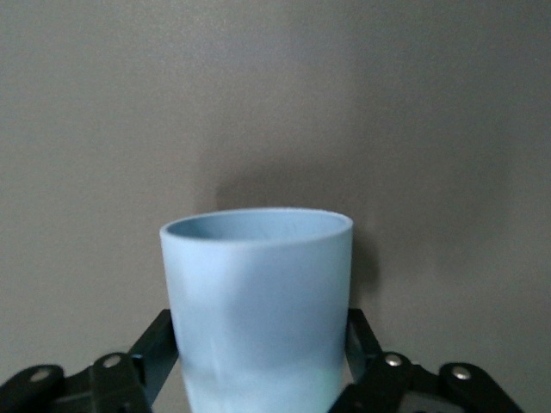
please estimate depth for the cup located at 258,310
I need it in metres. Approx. 0.113m.
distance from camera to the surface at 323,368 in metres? Approx. 0.125m.
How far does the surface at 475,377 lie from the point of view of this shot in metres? Approx. 0.097m.
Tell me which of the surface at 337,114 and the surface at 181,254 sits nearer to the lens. The surface at 181,254.
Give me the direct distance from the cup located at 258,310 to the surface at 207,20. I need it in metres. Approx. 0.144m.
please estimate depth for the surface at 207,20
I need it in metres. Approx. 0.168m.
